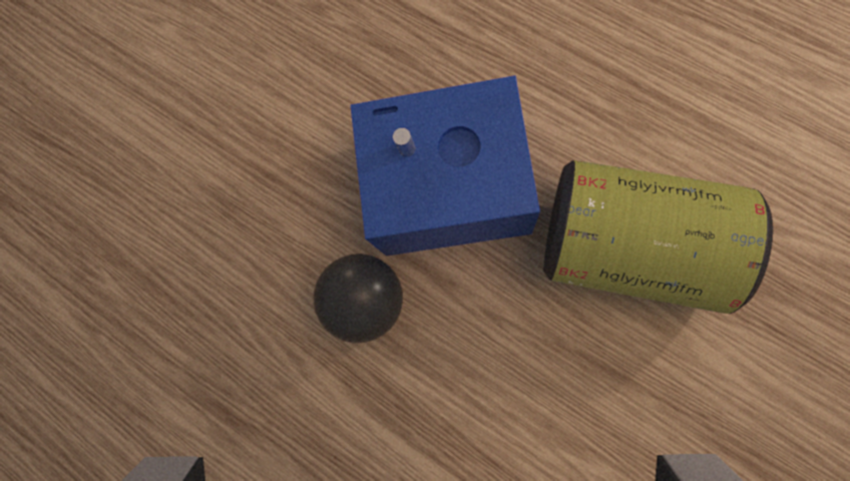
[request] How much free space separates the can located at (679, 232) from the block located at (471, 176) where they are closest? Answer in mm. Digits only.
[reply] 10
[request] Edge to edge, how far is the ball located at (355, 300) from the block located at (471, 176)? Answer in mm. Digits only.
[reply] 5
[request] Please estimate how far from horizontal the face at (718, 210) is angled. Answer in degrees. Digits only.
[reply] 18
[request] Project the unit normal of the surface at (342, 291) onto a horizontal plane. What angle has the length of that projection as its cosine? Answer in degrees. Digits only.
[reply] 82
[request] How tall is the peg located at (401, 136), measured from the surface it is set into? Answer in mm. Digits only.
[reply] 21
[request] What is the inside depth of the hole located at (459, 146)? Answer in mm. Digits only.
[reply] 6
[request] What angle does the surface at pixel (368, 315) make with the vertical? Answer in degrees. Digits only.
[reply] 53
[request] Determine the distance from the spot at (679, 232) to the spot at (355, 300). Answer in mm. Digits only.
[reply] 182
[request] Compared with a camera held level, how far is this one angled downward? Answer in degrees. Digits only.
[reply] 77
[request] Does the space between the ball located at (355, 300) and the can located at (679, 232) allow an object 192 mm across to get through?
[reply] no
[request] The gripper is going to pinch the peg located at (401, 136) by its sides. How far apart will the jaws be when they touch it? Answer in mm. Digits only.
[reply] 10
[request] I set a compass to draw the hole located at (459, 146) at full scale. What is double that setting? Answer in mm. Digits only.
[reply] 25
